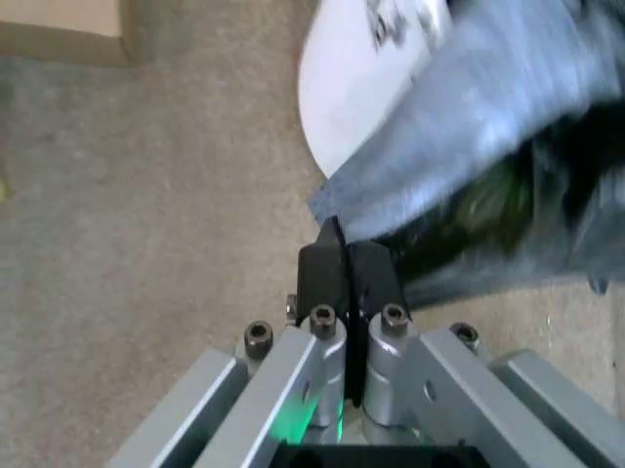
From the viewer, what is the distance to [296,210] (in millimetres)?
390

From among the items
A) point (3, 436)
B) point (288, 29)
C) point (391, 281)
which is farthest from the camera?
point (288, 29)

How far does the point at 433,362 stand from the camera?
74 mm

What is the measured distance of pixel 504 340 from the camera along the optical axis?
48.4cm

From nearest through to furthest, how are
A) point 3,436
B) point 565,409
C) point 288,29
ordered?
point 565,409 < point 3,436 < point 288,29

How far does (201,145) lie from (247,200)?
68 millimetres

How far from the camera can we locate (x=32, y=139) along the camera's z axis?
0.986 feet

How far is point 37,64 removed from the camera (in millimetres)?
301

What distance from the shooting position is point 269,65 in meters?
0.379

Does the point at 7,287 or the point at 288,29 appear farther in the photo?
the point at 288,29

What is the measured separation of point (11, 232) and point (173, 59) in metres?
0.201

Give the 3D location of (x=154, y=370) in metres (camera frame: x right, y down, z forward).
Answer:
(-0.170, 0.109, 0.335)

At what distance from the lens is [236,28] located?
366 millimetres

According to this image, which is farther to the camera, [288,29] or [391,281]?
[288,29]

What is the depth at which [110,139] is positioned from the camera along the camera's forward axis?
1.060 ft

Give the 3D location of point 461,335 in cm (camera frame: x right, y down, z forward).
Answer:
(4.2, 2.1, 8.9)

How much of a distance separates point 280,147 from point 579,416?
350mm

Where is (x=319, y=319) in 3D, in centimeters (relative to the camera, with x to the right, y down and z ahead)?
(0.2, 1.8, 9.2)

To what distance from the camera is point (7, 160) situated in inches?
11.57

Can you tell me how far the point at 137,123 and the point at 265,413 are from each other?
13.47 inches

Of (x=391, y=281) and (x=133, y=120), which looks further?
(x=133, y=120)

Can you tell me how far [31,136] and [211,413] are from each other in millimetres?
355

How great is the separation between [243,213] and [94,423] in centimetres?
22.2
